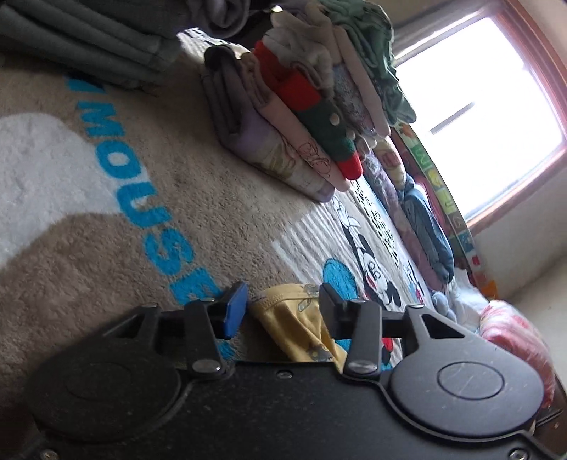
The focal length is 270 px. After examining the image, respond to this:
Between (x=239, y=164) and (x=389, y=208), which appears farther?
(x=389, y=208)

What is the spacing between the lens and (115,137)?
0.134 meters

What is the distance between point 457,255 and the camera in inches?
64.00

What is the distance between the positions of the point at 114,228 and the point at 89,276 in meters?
0.030

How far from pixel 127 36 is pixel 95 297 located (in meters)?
0.158

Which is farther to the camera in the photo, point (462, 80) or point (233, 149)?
point (462, 80)

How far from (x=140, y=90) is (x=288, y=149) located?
171mm

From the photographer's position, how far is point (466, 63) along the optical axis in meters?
1.308

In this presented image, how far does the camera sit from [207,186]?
0.191m

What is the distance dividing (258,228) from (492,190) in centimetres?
210.8

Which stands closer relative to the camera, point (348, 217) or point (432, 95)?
point (348, 217)

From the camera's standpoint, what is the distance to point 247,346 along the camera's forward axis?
13.7 cm

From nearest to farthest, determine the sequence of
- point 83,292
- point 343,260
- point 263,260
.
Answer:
point 83,292, point 263,260, point 343,260

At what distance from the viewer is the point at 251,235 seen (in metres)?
0.205

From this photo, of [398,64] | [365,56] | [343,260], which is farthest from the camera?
[398,64]

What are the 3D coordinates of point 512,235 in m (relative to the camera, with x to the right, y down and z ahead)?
(1.745, 0.065, 1.469)

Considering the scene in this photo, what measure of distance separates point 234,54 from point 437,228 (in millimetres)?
1354

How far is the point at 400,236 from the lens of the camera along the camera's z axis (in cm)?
118.8

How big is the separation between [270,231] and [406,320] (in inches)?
6.41

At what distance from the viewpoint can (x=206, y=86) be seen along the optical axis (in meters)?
0.287

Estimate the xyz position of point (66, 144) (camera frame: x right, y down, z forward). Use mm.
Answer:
(-117, -44, 99)

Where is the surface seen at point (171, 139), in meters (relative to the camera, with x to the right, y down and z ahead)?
(-0.088, -0.068, 0.183)

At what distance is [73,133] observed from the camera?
10.5cm
